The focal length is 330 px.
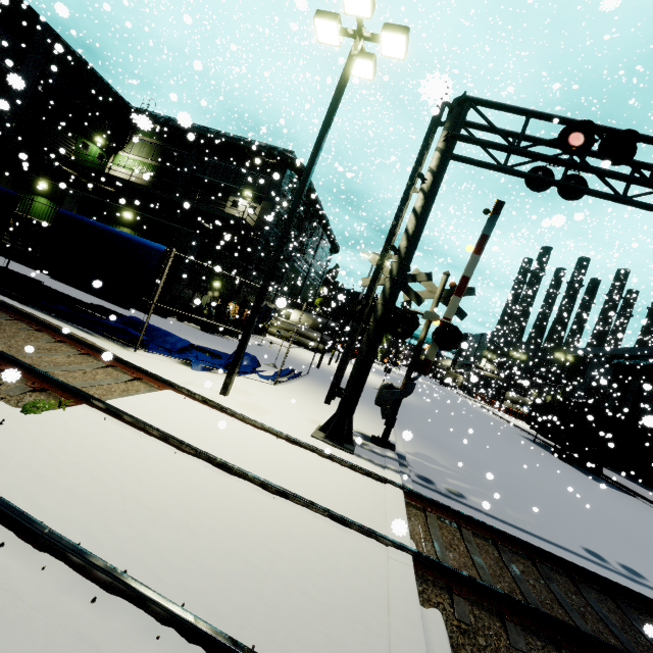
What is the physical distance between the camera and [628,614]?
5.33m

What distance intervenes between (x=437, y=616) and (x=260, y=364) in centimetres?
1145

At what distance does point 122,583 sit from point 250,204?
27.5 meters

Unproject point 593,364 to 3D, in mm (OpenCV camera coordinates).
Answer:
(28755, 4124, 35188)

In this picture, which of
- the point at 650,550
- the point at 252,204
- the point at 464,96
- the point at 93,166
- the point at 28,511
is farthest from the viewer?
the point at 93,166

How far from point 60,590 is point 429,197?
863 centimetres

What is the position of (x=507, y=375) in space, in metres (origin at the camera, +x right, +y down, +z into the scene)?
(38.24, 10.45, 68.94)

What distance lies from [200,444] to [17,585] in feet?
9.78

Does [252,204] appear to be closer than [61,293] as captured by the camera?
No

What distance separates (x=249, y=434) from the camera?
21.0 feet

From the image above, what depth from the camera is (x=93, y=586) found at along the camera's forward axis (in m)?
2.49

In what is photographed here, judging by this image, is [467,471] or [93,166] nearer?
[467,471]

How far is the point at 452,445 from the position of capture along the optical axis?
14.0 m

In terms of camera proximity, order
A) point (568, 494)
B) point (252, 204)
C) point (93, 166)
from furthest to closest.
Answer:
1. point (93, 166)
2. point (252, 204)
3. point (568, 494)

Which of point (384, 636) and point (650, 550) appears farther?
point (650, 550)

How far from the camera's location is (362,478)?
6379mm

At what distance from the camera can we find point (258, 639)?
2557mm

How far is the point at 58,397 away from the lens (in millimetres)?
5277

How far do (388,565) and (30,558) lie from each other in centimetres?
359

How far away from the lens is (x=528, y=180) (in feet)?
27.7

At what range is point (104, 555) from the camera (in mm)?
2764

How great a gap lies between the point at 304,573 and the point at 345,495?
207 centimetres

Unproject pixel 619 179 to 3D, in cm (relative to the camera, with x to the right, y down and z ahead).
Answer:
(628, -316, 699)
